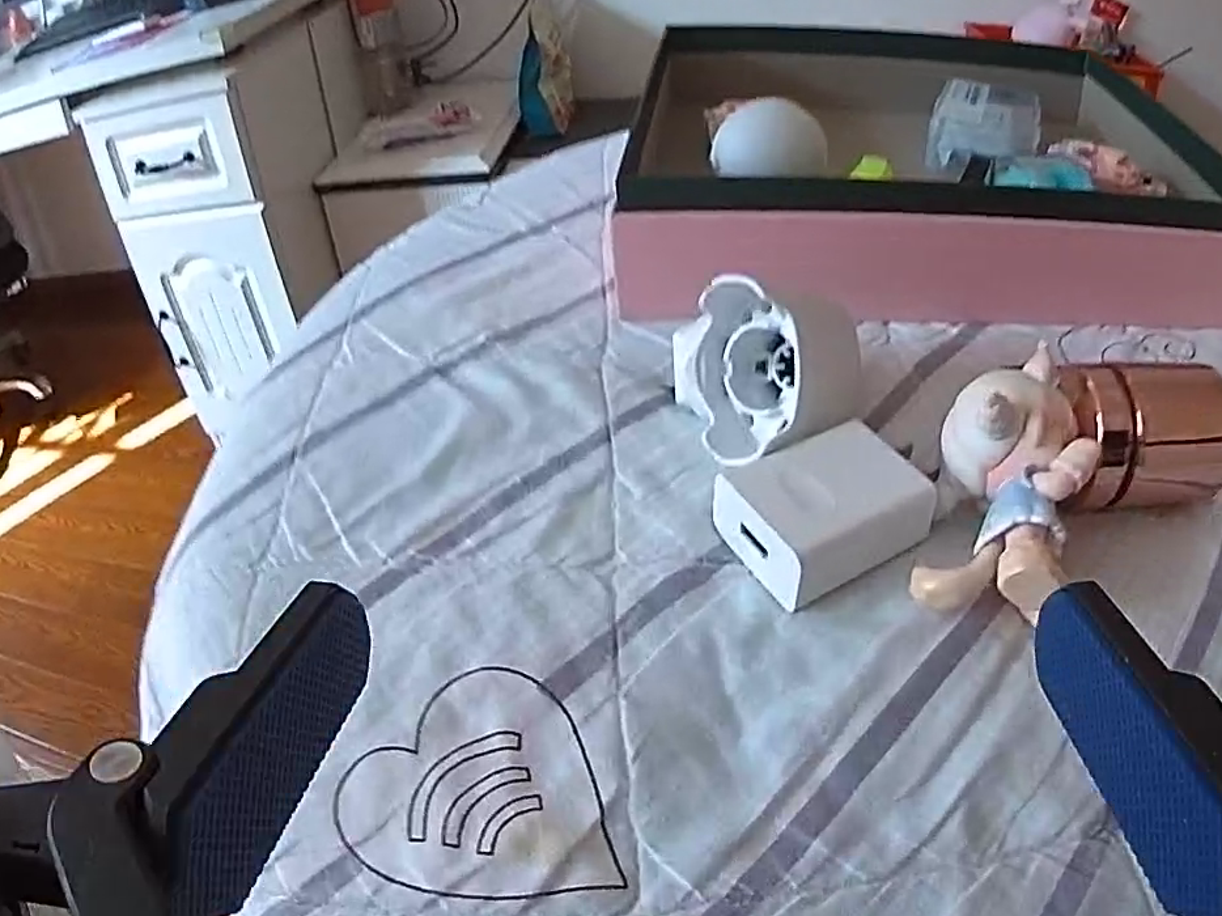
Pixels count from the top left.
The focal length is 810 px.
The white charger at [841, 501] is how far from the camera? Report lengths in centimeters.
20.8
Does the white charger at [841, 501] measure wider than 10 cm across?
no
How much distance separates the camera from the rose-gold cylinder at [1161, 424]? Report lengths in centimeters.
20.5
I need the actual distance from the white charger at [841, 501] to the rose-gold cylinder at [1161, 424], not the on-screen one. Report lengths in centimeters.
9.8
